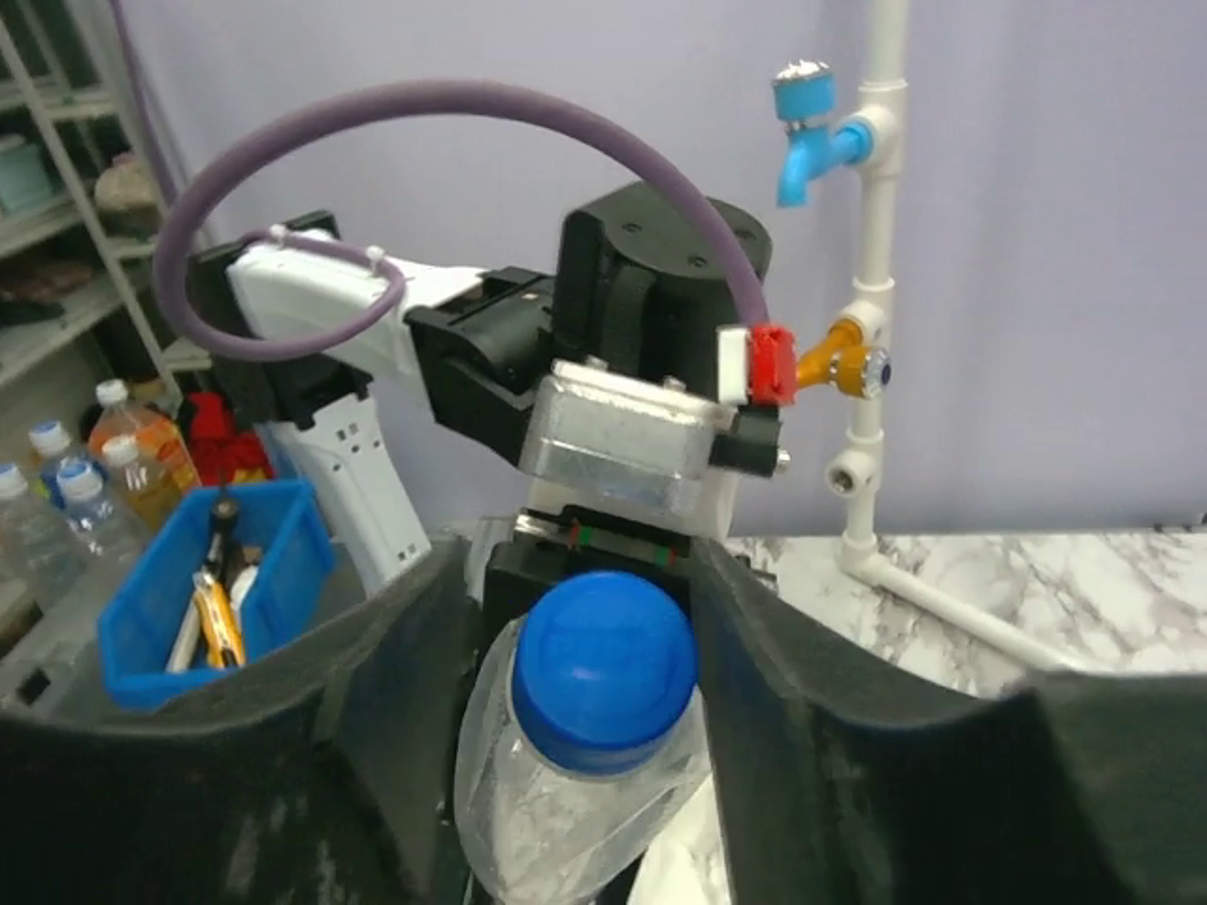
Query: Not the length, the width: how wide is the blue cap at [606, 651]?
A: 29 millimeters
B: 14 millimeters
C: 60 millimeters
Result: A
Query: What's the distance from my viewpoint to the blue cap at [606, 651]?
A: 173 millimeters
B: 255 millimeters
C: 117 millimeters
D: 79 millimeters
Result: C
